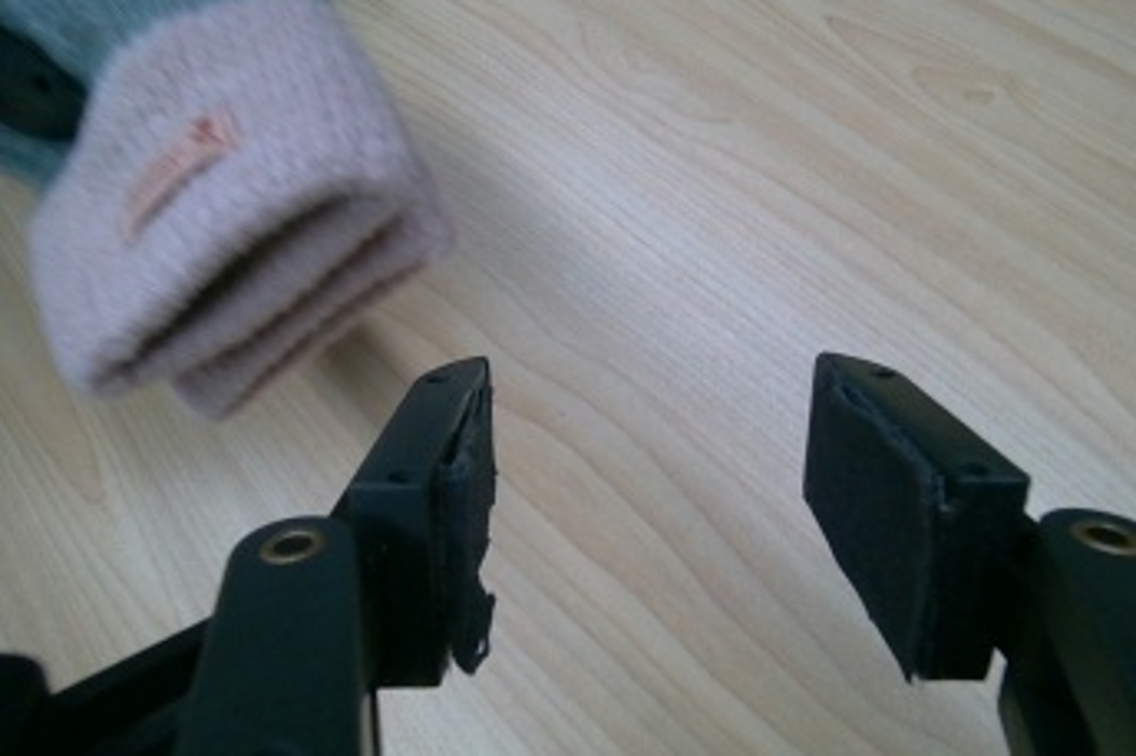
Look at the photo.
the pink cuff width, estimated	81 millimeters
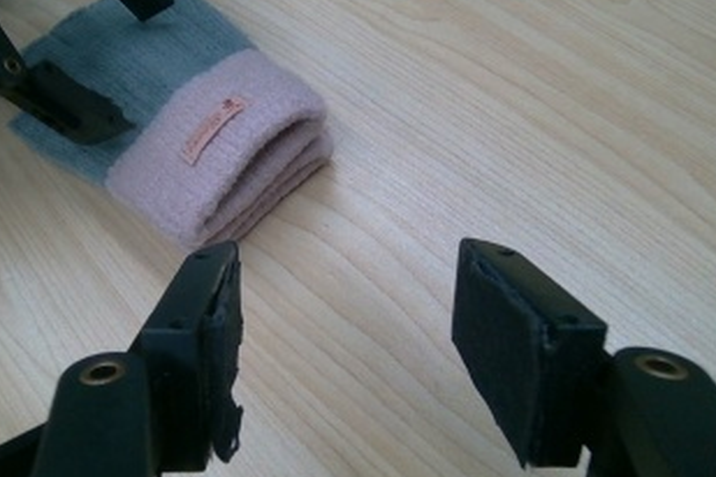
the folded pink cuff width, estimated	77 millimeters
